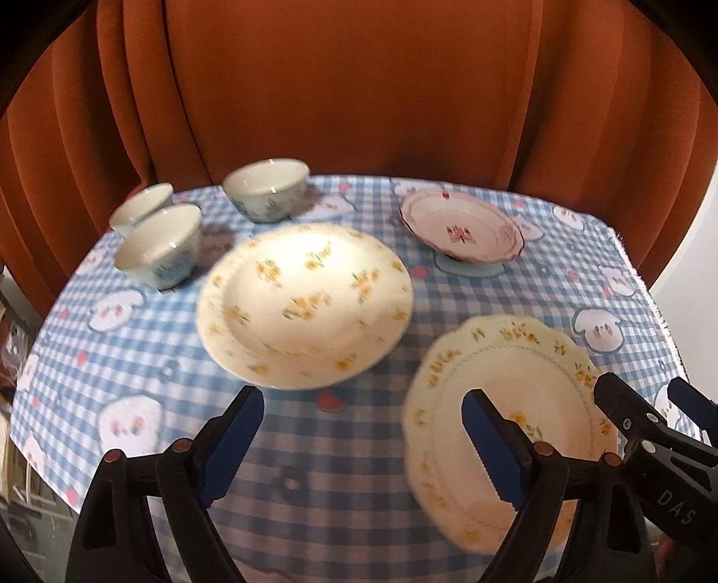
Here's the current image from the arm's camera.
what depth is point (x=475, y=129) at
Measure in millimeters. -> 369 millimeters
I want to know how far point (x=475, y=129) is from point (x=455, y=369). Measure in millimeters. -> 410 millimeters
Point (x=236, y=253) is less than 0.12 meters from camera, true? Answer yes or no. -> no
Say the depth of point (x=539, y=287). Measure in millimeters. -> 317 millimeters
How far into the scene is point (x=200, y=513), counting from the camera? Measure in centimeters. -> 4 centimeters
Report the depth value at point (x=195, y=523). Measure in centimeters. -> 4 centimeters
